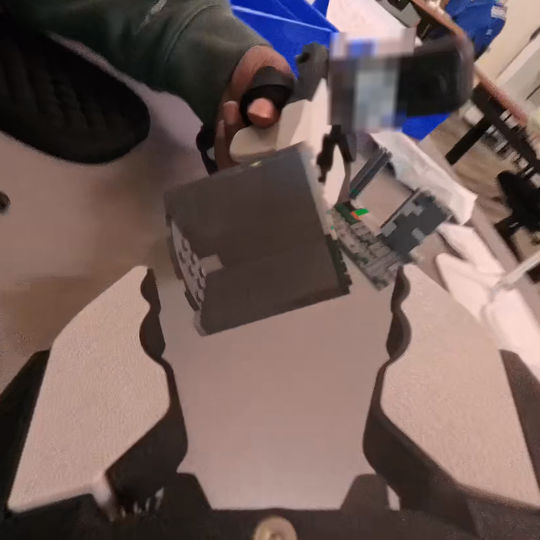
<question>Along the optical axis, what's the offset from the surface at (390, 400) to the assembly at (255, 239)?
[a] 8 cm
[b] 2 cm
[c] 1 cm
[d] 4 cm</question>
<answer>a</answer>
<question>is the camera less than 10 cm away from the surface at (85, 237)
[a] Yes
[b] No</question>
<answer>b</answer>
<question>The surface at (456, 135) or the surface at (270, 36): which one is nearer the camera?
[a] the surface at (456, 135)
[b] the surface at (270, 36)</question>
<answer>b</answer>
<question>How far does the surface at (3, 208) lie from the point of view of this shot?
[a] 12 cm
[b] 24 cm
[c] 6 cm
[d] 3 cm</question>
<answer>b</answer>
<question>How far away from the viewer does the surface at (447, 127) sit?
[a] 90 cm
[b] 196 cm
[c] 428 cm
[d] 41 cm</question>
<answer>c</answer>
<question>So how far away from us is the surface at (70, 47) in this picture?
[a] 39 cm
[b] 26 cm</question>
<answer>a</answer>
